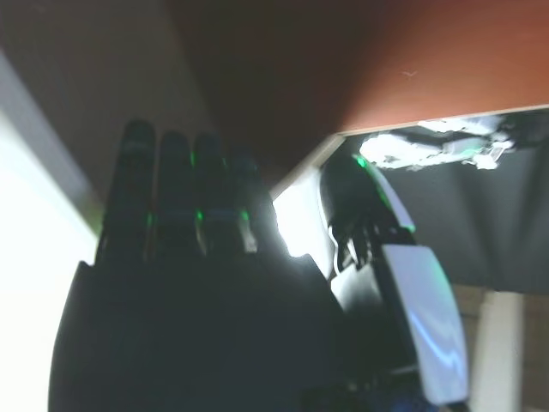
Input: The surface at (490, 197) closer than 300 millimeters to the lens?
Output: No
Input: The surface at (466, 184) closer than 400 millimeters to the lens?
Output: No
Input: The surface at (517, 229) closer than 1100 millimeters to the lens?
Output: Yes
